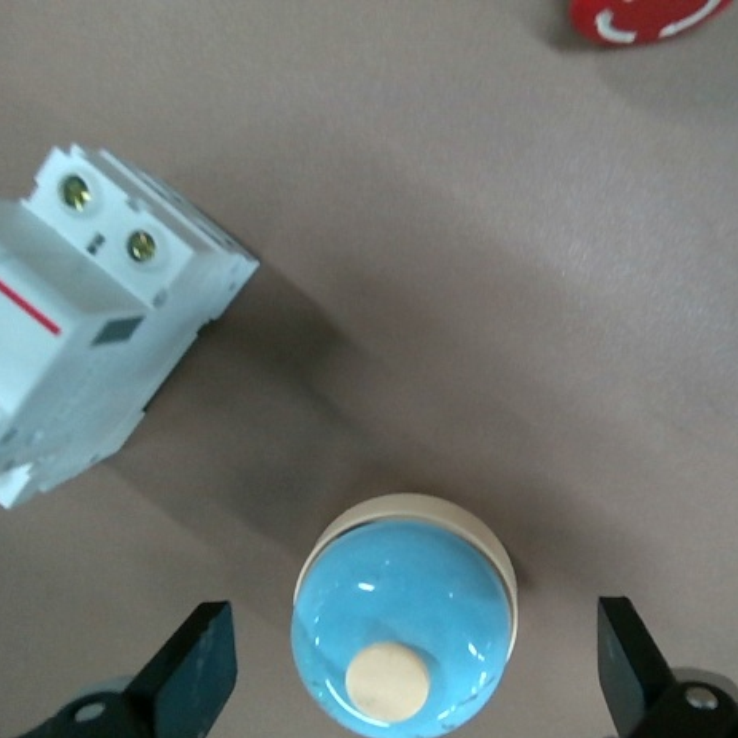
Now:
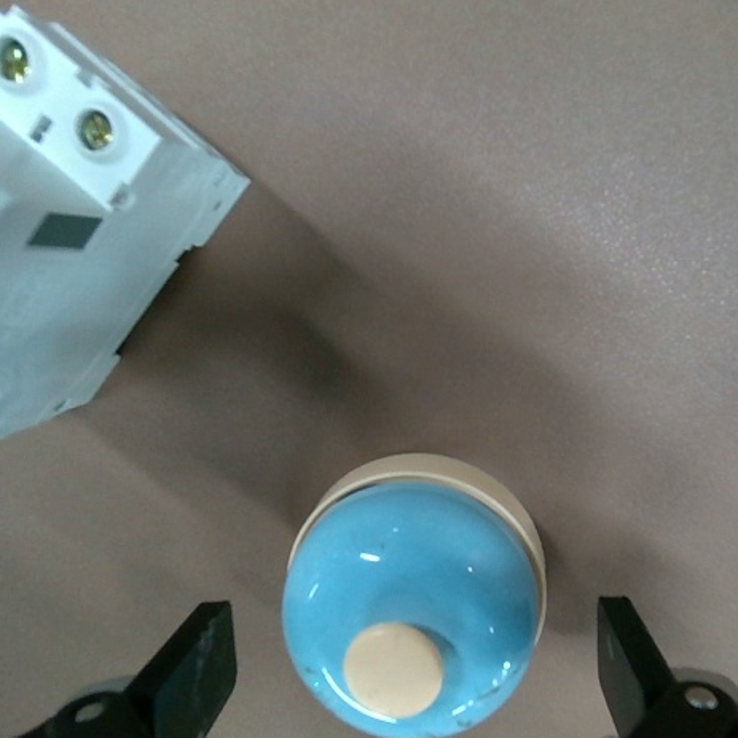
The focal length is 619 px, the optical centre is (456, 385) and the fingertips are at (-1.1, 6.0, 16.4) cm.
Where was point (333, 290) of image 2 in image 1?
[330, 353]
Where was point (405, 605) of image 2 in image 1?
[397, 627]
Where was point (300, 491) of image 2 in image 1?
[304, 526]
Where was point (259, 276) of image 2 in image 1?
[266, 341]
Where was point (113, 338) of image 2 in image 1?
[142, 399]
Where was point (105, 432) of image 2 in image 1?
[131, 477]
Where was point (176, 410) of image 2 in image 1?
[191, 457]
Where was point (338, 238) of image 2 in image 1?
[334, 307]
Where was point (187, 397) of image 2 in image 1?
[201, 446]
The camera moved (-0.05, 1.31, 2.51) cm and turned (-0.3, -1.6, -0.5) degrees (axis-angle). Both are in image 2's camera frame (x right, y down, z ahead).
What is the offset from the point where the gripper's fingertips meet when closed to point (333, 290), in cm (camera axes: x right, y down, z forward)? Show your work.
In image 1: (330, 353)
Lens distortion: small
Without the rotation = (330, 353) rotated by (0.3, 1.6, 0.5) degrees = (348, 349)
Parallax in y = 349 − 290 = 59 px
Pixels from centre = 349 − 385 = -36 px
Depth = (focal length × move down − pixels from centre × move ahead) / parallax = (619 × 1.31 − (-36) × 2.51) / 59 = (810.89 − (-90.36)) / 59 = 901.25 / 59 = 15.3 cm
Right of the camera = (x − centre x) × depth / focal length = (333 − 456) × 15.3 / 619 = -3.0 cm
Down from the camera = (y − centre y) × depth / focal length = (290 − 385) × 15.3 / 619 = -2.3 cm
From the fingertips = (right, down, depth) − fingertips = (-3.0, -2.3, 15.3) − (-1.1, 6.0, 16.4) = (-1.9, -8.3, -1.1) cm
Between the fingers? no
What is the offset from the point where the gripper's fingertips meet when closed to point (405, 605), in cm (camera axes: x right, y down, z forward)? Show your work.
In image 1: (397, 627)
Lens distortion: small
Without the rotation = (397, 627) rotated by (0.3, 1.6, 0.5) degrees = (412, 622)
Parallax in y = 622 − 605 = 17 px
Pixels from centre = 622 − 385 = 237 px
Depth = (focal length × move down − pixels from centre × move ahead) / parallax = (619 × 1.31 − 237 × 2.51) / 17 = (810.89 − 594.87) / 17 = 216.02 / 17 = 12.7 cm
Right of the camera = (x − centre x) × depth / focal length = (405 − 456) × 12.7 / 619 = -1.0 cm
Down from the camera = (y − centre y) × depth / focal length = (605 − 385) × 12.7 / 619 = 4.5 cm
From the fingertips = (right, down, depth) − fingertips = (-1.0, 4.5, 12.7) − (-1.1, 6.0, 16.4) = (0.1, -1.5, -3.7) cm
Between the fingers? no
